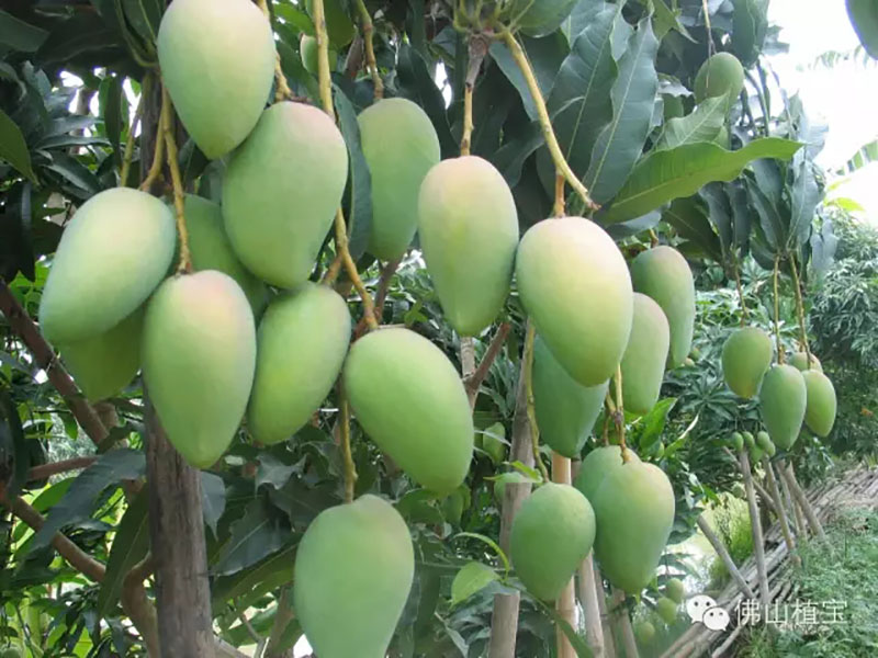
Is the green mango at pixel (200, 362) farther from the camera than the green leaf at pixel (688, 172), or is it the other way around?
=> green leaf
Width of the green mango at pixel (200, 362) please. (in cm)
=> 7.0
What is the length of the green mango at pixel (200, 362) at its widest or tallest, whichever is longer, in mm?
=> 122
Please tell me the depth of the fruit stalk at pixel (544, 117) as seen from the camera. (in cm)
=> 96.0
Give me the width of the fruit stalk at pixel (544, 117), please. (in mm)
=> 6
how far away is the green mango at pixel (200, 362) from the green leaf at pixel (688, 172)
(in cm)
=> 43.3
